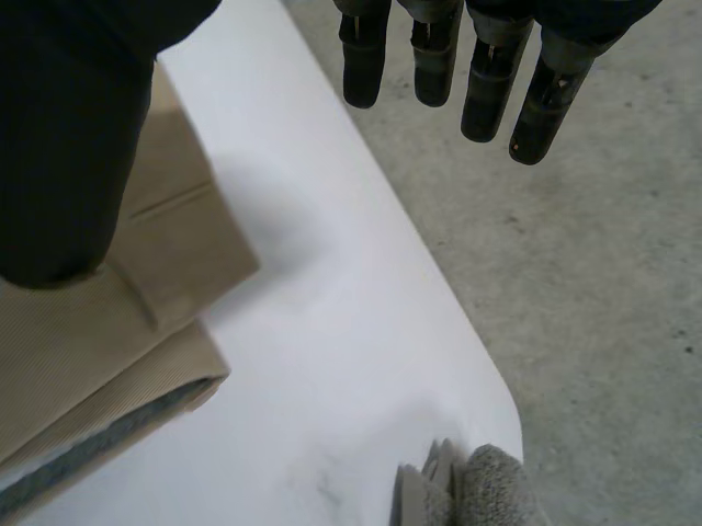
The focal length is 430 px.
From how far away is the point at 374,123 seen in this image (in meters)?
0.53

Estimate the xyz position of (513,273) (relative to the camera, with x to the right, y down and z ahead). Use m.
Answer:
(0.206, 0.017, 0.535)

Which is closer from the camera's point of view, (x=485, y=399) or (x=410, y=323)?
(x=410, y=323)

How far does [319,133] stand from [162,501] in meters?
0.34

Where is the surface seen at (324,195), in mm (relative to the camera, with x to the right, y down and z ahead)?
(-19, -53, 359)

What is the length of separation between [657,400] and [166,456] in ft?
1.94

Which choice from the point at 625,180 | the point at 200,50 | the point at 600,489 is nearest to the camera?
the point at 200,50

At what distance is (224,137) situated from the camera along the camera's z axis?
27.3 cm

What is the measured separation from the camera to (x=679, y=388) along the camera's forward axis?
0.51 metres

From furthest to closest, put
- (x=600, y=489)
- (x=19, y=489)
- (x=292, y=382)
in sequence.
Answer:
(x=600, y=489) → (x=292, y=382) → (x=19, y=489)

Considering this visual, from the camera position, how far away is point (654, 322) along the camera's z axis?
50.0 centimetres

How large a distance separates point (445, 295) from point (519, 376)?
16.3 centimetres

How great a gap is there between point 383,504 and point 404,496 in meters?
0.01

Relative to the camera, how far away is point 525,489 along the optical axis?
27.5 centimetres

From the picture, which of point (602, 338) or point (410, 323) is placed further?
point (602, 338)

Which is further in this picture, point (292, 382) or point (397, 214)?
point (397, 214)

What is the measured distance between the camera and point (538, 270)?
52.4cm

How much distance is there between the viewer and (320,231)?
325 millimetres

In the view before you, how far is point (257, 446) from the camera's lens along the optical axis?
0.19 meters

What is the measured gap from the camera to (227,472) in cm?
16.8

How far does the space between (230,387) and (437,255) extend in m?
0.41

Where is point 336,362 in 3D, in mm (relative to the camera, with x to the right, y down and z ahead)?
(-7, 62, 263)

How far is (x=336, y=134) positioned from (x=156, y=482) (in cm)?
38.5
